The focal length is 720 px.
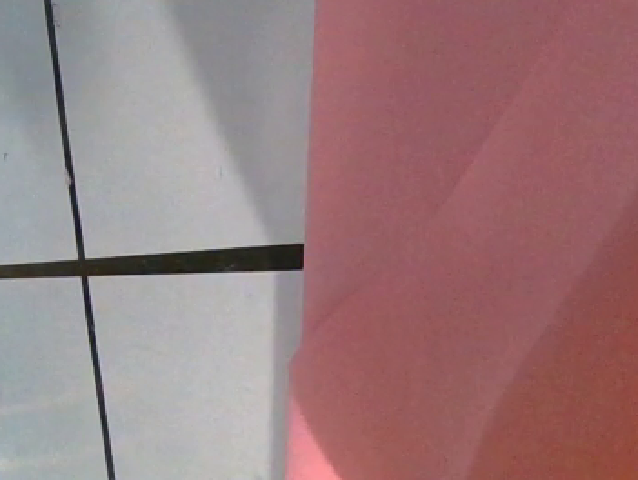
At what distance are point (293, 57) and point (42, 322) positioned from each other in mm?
123

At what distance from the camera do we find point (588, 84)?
0.069 metres

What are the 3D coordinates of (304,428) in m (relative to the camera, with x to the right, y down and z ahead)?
(-0.002, 0.028, 0.106)

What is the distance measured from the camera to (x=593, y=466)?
0.073 meters

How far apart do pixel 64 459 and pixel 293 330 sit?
11.5cm

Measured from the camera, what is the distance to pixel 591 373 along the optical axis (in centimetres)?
7.2

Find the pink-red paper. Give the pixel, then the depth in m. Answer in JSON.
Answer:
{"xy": [584, 210], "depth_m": 0.070}

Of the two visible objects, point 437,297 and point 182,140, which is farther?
point 182,140

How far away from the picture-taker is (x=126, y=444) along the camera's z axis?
164 mm

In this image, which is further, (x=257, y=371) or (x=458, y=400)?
(x=257, y=371)

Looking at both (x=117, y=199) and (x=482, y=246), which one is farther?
(x=117, y=199)

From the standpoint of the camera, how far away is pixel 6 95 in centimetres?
19.8

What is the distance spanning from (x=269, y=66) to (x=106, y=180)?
0.201 feet

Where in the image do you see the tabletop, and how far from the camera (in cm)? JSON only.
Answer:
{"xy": [166, 82], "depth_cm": 13.4}

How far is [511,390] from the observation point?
0.262 feet

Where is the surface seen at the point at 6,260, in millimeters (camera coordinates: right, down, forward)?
(-88, 6, 214)

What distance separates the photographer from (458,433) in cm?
8.6

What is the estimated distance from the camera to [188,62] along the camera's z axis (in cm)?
12.7

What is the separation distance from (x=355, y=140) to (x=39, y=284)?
12.9 centimetres
